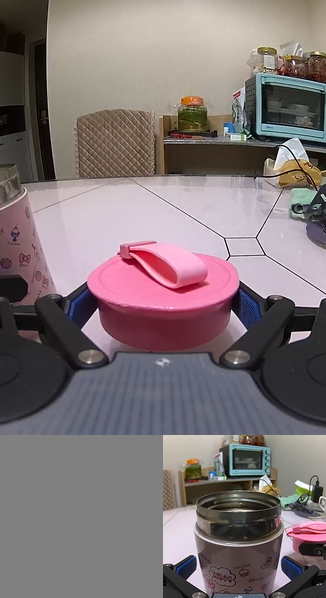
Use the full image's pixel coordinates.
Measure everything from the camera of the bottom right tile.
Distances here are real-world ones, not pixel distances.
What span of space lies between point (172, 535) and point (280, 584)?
27.6 cm

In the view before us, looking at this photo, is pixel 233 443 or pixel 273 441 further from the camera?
pixel 273 441

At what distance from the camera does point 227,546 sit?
9.0 cm

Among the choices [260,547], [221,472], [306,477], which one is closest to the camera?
[260,547]

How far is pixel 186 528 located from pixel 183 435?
3.737 ft

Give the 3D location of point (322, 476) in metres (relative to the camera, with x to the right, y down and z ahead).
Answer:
(0.601, -0.310, 0.891)

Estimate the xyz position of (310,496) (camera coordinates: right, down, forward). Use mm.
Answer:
(282, -87, 525)

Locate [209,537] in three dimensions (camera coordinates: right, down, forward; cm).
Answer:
(-2.5, 1.5, 9.6)

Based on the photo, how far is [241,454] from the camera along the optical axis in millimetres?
1145

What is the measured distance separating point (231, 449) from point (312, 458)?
66.7cm

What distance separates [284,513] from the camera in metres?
0.474

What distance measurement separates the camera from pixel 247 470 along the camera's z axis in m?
1.197

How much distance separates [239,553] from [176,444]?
1.335 metres

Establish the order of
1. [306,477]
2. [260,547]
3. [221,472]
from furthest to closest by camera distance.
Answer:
1. [221,472]
2. [306,477]
3. [260,547]

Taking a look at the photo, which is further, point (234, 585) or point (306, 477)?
point (306, 477)

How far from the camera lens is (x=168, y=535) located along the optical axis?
0.310 meters

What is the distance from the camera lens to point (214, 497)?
132mm

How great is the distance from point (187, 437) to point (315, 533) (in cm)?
134.1

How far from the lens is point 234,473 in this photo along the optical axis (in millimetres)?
1137

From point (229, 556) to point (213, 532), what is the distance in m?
0.021

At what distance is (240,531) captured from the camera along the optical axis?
0.299 ft

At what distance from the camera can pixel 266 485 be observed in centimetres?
67.9

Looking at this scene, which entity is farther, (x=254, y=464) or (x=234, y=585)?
(x=254, y=464)
